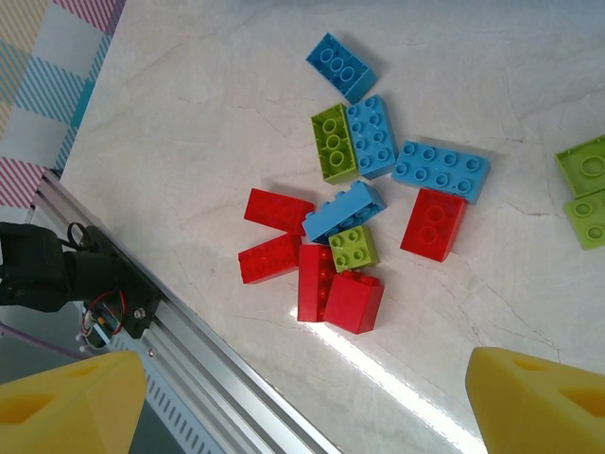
- With depth held fixed, what translation aligns the gripper with the light blue lego at pixel <345, 71>?
- The in-plane displacement between the gripper axis and the light blue lego at pixel <345, 71> amounts to 3.9 cm right and 5.2 cm up.
- How far ahead, along the approach direction, is the red studded plastic brick at pixel <438, 212> from the gripper fingers?
- The forward distance from the fingertips along the gripper's pointing direction to the red studded plastic brick at pixel <438, 212> is 17.8 cm.
- Identify whether the small light blue brick at pixel <425, 165> is left or right of the gripper in the image.
- To line up with the small light blue brick at pixel <425, 165>, the gripper must shift right.
- L/R offset to the red studded plastic brick at pixel <438, 212> from the tips?
- The side offset from the fingertips to the red studded plastic brick at pixel <438, 212> works out to 9.9 cm right.
